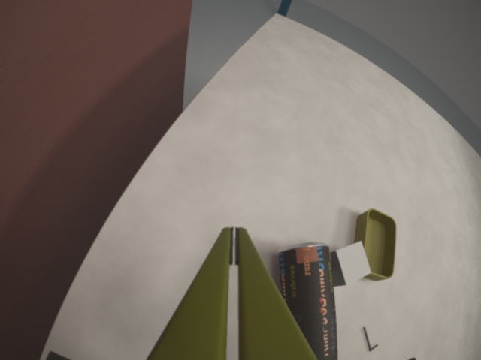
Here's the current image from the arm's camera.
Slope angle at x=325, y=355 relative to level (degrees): 2 degrees
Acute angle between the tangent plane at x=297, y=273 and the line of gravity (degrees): 43 degrees
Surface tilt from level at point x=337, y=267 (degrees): 89 degrees
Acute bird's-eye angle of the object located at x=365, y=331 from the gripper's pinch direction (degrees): 72 degrees
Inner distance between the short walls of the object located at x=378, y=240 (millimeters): 84 mm
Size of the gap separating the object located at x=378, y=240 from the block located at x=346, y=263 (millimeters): 5 mm
